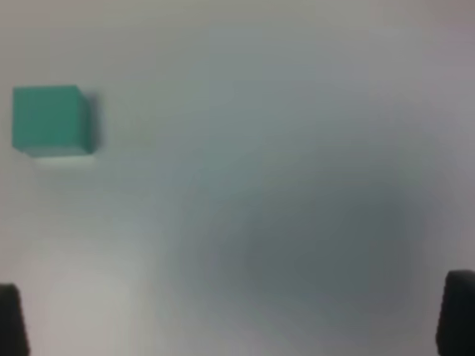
Question: Tell me which way, left or right, the TCP should go for the teal cube.
(a) right (b) left
Answer: b

